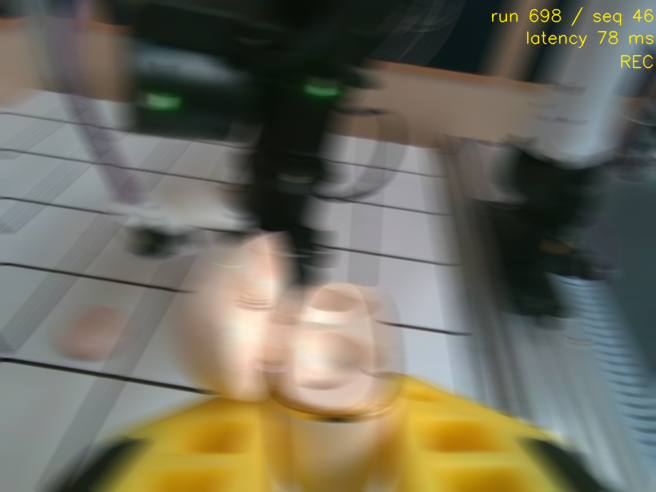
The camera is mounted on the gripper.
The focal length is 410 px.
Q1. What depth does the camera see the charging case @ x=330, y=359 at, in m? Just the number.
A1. 0.08

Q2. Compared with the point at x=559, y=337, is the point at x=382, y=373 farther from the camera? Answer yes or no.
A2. no

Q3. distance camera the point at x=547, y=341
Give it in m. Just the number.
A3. 0.41

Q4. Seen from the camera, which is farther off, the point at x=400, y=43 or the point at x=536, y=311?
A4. point at x=400, y=43

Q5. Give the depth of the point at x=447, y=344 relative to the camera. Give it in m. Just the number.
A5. 0.39

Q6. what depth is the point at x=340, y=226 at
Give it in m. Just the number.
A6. 0.51

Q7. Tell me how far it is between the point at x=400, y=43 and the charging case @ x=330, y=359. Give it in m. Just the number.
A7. 0.68

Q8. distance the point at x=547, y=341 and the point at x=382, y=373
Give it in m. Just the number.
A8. 0.40

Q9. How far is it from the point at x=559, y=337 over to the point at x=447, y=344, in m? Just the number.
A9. 0.12

